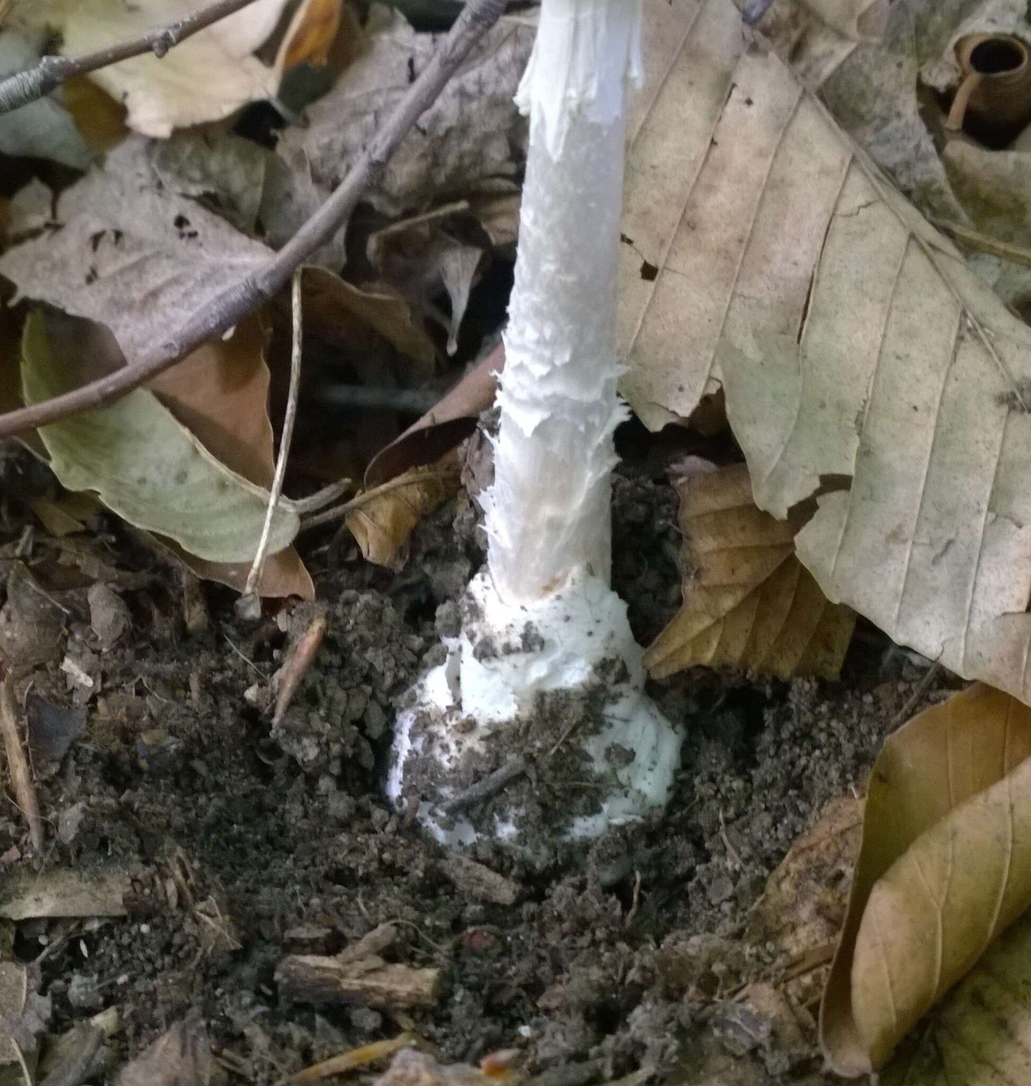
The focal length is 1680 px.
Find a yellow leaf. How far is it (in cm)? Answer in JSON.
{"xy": [746, 590], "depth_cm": 18.5}
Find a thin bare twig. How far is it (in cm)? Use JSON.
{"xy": [282, 457], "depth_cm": 19.1}
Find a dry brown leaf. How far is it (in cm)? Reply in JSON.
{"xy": [441, 130], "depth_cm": 21.5}
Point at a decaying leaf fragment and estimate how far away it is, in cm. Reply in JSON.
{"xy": [150, 466], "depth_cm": 19.8}
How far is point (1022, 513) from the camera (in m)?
0.174
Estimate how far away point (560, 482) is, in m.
0.177
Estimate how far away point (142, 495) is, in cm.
19.5
